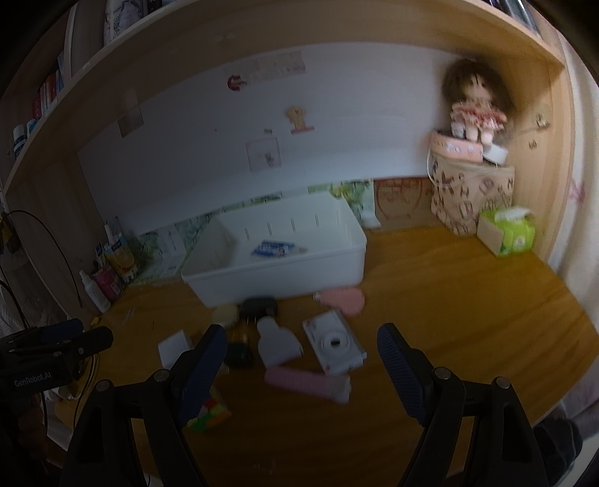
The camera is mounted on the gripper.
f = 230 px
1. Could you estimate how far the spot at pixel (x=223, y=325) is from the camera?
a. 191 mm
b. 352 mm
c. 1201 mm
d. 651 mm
b.
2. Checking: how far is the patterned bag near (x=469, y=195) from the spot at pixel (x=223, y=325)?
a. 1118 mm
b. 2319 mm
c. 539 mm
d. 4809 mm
c.
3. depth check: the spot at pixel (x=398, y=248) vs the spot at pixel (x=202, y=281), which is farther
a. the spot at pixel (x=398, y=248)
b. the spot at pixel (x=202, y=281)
a.
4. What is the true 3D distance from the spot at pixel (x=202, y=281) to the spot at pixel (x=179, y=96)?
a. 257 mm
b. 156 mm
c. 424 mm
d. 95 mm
c.
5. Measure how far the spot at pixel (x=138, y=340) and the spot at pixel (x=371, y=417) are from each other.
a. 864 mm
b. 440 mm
b.
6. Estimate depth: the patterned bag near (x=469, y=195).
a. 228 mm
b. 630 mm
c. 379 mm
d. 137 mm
c.
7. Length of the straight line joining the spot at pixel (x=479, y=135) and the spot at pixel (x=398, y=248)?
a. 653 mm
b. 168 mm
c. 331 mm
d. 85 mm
c.
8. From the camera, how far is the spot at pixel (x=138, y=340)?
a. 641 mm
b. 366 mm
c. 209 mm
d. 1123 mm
b.
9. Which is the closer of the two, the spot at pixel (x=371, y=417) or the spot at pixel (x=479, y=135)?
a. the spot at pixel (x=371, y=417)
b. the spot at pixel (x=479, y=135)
a.
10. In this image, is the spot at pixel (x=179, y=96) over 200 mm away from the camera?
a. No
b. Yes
b.
